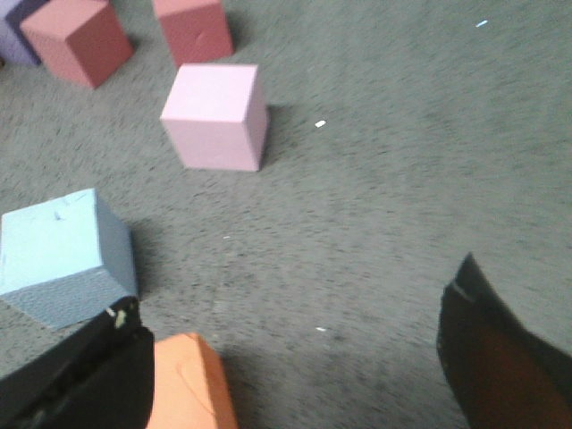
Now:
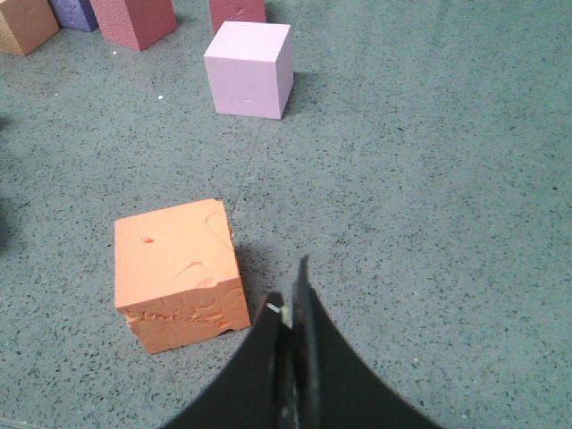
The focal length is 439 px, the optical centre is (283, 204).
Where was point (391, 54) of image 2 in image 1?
[375, 74]
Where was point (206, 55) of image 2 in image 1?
[165, 115]
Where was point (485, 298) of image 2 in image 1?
hidden
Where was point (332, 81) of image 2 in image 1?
[312, 115]
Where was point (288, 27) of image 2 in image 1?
[253, 70]
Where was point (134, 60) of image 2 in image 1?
[88, 101]
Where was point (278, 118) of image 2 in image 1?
[255, 170]
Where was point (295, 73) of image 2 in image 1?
[269, 108]
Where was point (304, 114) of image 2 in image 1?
[283, 163]
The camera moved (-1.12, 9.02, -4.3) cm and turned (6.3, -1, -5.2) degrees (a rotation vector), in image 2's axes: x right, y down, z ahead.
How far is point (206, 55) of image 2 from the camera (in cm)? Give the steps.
Match in image 1: (165, 115)
Lens distortion: small
Without the rotation = (165, 115) rotated by (-6.3, 1, 5.2) degrees = (181, 155)
Shift in y = 155 - 55 = 100 px
Pixels from centre = 155 - 204 = -49 px
Depth = (focal length × move down - pixels from centre × move ahead) / shift = (439 × 9.02 - (-49) × (-4.3)) / 100 = (3959.78 - 210.7) / 100 = 3749.08 / 100 = 37.5 cm
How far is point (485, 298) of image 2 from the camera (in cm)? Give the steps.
Match in image 1: hidden, so can't triangulate
Depth by eye ≈ 27.9 cm
